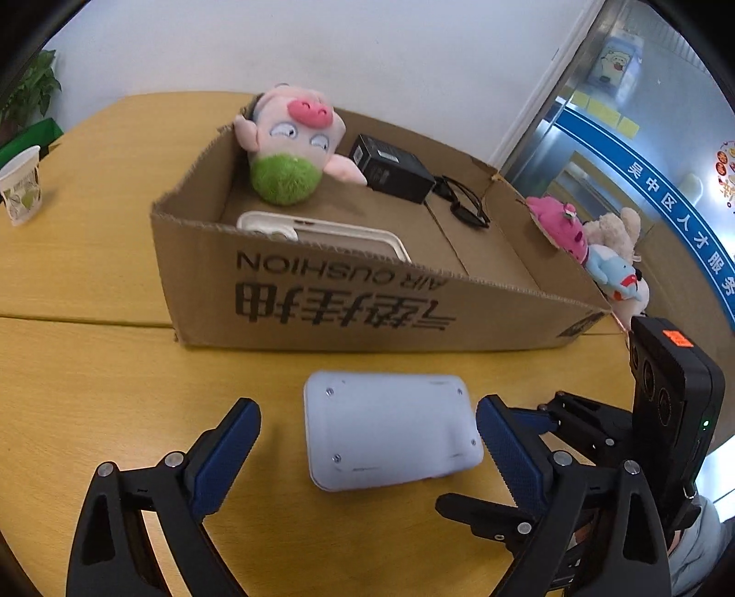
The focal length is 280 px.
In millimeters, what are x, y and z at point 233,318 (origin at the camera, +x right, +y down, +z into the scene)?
(-66, 0, 128)

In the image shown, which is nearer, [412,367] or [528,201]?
[412,367]

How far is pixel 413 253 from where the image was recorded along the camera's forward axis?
28.2 cm

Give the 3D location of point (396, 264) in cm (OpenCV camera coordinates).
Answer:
(1.2, -2.3, 11.8)

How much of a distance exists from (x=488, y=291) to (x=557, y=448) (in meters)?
0.188

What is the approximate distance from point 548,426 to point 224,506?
20.5 cm

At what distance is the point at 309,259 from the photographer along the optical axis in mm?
106

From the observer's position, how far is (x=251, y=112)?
21.2 cm

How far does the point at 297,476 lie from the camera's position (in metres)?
0.129

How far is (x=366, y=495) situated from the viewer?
0.442 ft

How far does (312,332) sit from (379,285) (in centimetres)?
4.9

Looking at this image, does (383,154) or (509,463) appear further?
(383,154)

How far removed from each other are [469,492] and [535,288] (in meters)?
0.324

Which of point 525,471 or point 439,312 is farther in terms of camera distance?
point 439,312

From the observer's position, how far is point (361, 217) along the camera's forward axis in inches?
11.15

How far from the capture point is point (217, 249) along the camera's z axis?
0.091 m

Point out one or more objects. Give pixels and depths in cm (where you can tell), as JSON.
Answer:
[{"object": "pig plush", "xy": [294, 138], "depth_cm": 20.3}, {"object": "paper cup", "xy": [21, 184]}, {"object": "yellow table", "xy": [115, 391]}, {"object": "white tray", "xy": [331, 234], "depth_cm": 24.3}, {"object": "cardboard box", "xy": [322, 299], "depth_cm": 12.9}, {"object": "black box", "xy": [391, 168], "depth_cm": 31.7}]

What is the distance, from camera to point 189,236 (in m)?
0.084
